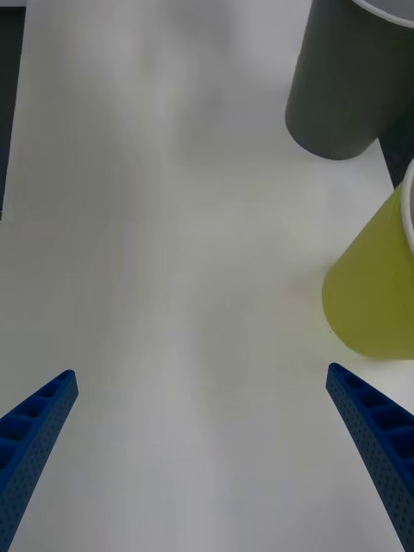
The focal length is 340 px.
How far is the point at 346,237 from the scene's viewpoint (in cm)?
52.4

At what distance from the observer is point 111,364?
434mm

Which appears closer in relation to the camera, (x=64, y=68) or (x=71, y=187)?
(x=71, y=187)

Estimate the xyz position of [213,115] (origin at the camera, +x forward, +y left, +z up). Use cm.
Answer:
(59.2, -1.8, 28.7)

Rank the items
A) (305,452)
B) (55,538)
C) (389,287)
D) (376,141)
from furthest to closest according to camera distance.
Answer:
1. (376,141)
2. (305,452)
3. (55,538)
4. (389,287)

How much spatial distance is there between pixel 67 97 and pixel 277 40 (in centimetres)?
42.5

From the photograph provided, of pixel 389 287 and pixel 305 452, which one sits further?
pixel 305 452

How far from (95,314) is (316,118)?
0.429 meters

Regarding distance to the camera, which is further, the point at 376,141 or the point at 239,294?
the point at 376,141

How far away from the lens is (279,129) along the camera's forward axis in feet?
1.942

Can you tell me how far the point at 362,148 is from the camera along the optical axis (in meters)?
0.551

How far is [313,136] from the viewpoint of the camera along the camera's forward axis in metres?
0.537

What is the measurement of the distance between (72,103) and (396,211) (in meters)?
0.538

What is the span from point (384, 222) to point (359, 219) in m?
0.253

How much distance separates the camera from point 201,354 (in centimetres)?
45.1

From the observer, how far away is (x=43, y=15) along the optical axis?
24.88 inches

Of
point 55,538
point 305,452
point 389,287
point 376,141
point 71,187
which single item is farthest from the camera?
point 376,141

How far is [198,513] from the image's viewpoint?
1.274ft

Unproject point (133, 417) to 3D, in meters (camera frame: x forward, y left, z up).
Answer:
(0.415, 0.086, -0.171)

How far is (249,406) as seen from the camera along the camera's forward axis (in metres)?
0.435

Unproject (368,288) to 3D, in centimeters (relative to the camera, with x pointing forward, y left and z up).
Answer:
(34.6, -16.9, -1.0)

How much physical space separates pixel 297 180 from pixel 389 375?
0.325m

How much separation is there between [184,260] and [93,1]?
572mm
